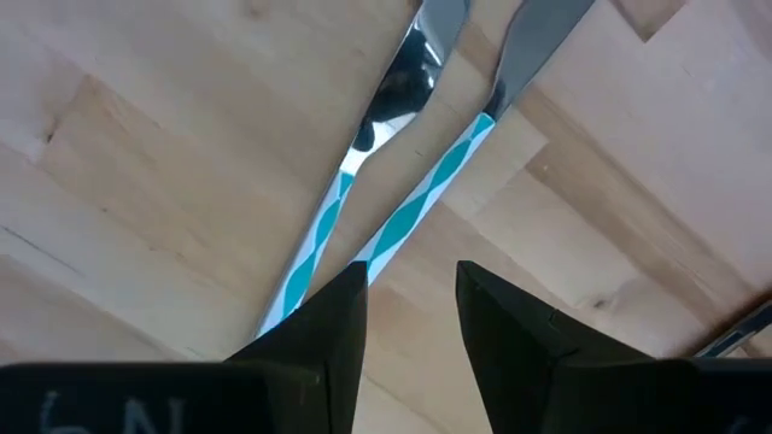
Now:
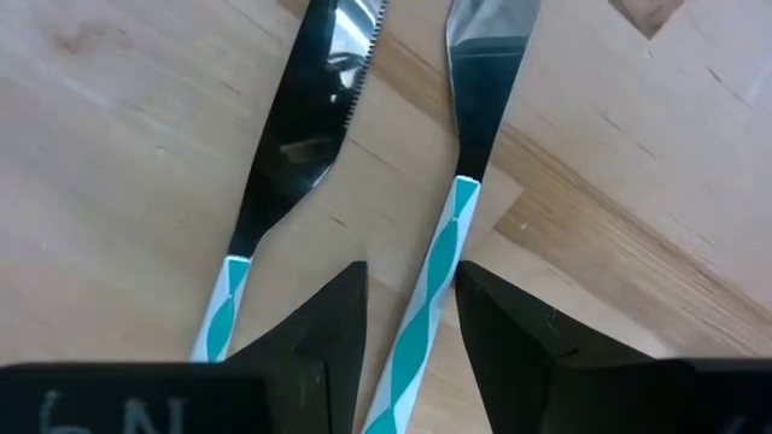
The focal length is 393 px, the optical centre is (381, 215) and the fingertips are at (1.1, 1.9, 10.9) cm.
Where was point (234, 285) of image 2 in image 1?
[343, 190]
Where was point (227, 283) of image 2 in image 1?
[338, 188]
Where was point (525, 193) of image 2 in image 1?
[549, 144]
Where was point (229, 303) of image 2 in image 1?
[337, 203]
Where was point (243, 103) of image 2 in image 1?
[365, 63]
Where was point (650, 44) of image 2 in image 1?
[645, 46]
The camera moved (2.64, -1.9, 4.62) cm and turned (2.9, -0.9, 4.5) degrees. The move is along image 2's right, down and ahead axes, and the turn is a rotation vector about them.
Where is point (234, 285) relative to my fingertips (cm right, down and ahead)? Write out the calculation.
Same point in image 1: (343, 190)
Lens distortion: small
Corrected for the turn = (343, 190) rotated by (-2.9, 0.9, -4.5) degrees = (348, 213)
Disparity in x = 348 - 234 = 114 px
Pixels from centre = 348 - 381 = -33 px
Depth = (focal length * move right - pixels from centre * move ahead) / disparity = (393 * 2.64 - (-33) * 4.62) / 114 = (1037.52 - (-152.46)) / 114 = 1189.98 / 114 = 10.4 cm
Right of the camera = (x - centre x) * depth / focal length = (234 - 381) * 10.4 / 393 = -3.9 cm
Down from the camera = (y - centre y) * depth / focal length = (285 - 215) * 10.4 / 393 = 1.9 cm
From the fingertips = (right, down, depth) - fingertips = (-3.9, 1.9, 10.4) - (1.1, 1.9, 10.9) = (-5.0, 0.0, -0.5) cm
Between the fingers? maybe
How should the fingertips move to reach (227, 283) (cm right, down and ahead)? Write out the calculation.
Same point in image 1: (338, 188)
Lens distortion: small
Corrected for the turn = (338, 188) rotated by (-2.9, 0.9, -4.5) degrees = (343, 211)
Disparity in x = 343 - 227 = 116 px
Pixels from centre = 343 - 381 = -38 px
Depth = (focal length * move right - pixels from centre * move ahead) / disparity = (393 * 2.64 - (-38) * 4.62) / 116 = (1037.52 - (-175.56)) / 116 = 1213.08 / 116 = 10.5 cm
Right of the camera = (x - centre x) * depth / focal length = (227 - 381) * 10.5 / 393 = -4.1 cm
Down from the camera = (y - centre y) * depth / focal length = (283 - 215) * 10.5 / 393 = 1.8 cm
From the fingertips = (right, down, depth) - fingertips = (-4.1, 1.8, 10.5) - (1.1, 1.9, 10.9) = (-5.2, -0.1, -0.4) cm
Between the fingers? no
